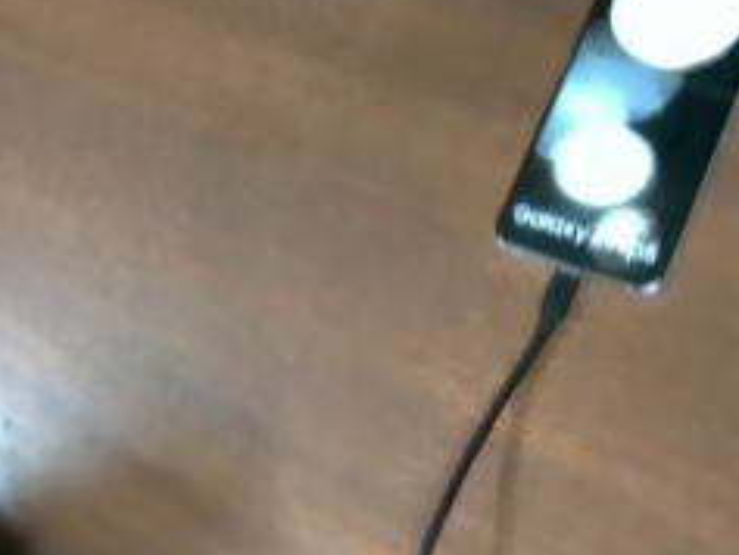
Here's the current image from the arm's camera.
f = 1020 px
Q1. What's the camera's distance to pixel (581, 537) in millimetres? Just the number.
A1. 361

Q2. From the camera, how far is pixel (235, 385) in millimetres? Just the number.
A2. 433

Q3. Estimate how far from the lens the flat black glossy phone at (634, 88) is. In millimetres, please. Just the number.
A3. 408

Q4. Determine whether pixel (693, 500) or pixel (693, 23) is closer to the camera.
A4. pixel (693, 500)

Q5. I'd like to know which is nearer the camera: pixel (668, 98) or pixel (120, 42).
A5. pixel (668, 98)

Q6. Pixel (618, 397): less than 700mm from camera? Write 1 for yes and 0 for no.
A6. 1

